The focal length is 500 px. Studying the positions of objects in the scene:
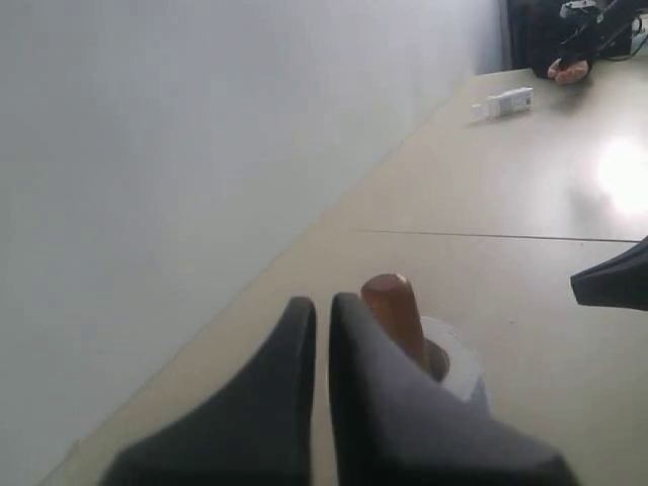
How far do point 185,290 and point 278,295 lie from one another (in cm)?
15.7

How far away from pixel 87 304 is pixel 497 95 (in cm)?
125.2

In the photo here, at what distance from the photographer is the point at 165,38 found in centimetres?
69.6

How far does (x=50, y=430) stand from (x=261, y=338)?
0.286 meters

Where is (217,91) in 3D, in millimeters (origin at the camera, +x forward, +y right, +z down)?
(786, -165, -203)

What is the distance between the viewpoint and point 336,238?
38.14 inches

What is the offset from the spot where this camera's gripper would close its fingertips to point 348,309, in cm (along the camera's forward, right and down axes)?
(-1.3, 0.4, -1.3)

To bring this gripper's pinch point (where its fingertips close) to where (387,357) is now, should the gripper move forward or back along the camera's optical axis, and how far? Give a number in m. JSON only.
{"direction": "back", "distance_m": 0.033}

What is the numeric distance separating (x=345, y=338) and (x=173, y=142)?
0.678 m

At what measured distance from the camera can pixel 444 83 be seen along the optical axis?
163.0 centimetres

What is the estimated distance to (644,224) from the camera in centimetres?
74.8

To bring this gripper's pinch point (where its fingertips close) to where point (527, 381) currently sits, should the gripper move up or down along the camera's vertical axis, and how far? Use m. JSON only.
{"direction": "down", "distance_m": 0.138}

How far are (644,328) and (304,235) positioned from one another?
61.1 centimetres

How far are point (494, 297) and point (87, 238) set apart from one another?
53.1 cm

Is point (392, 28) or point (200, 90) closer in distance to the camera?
point (200, 90)

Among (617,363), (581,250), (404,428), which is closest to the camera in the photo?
(404,428)

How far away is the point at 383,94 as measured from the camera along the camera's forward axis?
50.00 inches

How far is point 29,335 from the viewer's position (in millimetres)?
575

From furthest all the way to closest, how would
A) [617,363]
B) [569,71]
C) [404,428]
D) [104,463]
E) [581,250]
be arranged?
[569,71]
[581,250]
[104,463]
[617,363]
[404,428]

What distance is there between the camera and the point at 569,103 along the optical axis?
1.337 metres

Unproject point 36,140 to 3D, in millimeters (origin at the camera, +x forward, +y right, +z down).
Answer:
(562, -318, -90)

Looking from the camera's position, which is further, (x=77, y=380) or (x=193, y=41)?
(x=193, y=41)

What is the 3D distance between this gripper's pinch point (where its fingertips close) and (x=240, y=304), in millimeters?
752

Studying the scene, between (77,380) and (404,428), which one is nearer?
(404,428)

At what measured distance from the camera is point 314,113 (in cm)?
101.7

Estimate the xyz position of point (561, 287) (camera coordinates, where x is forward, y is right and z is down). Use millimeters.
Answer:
(657, 313, 87)

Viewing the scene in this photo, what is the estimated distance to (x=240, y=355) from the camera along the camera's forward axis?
2.372 feet
